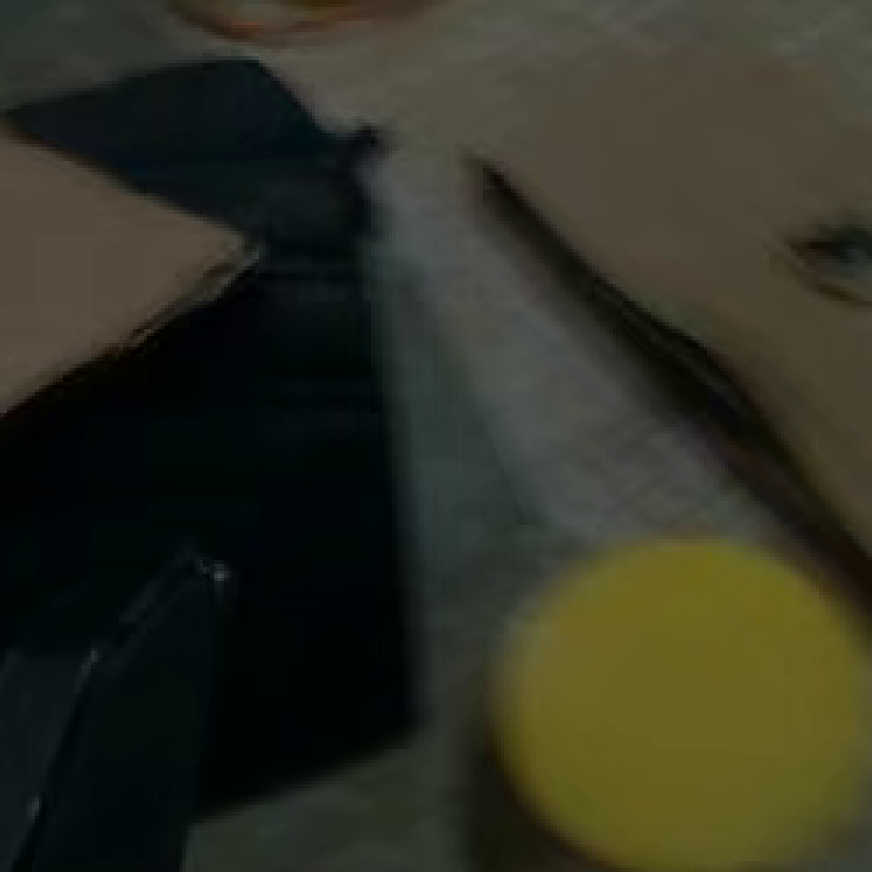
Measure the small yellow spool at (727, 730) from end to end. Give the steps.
Real size ~ 3.2 cm
Edge pixels: (520, 627), (862, 797)
Size in the image = sqrt((862 - 520)**2 + (797 - 627)**2) = 382 px
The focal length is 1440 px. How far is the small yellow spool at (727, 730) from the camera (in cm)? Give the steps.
Distance = focal length * real size / size in the image = 1440 * 3.2 / 382 = 12.1 cm
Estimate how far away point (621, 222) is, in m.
0.175
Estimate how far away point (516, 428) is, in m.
0.165
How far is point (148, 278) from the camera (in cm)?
13.3
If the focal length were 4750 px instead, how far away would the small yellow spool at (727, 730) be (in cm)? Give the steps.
Distance = focal length * real size / size in the image = 4750 * 3.2 / 382 = 39.8 cm
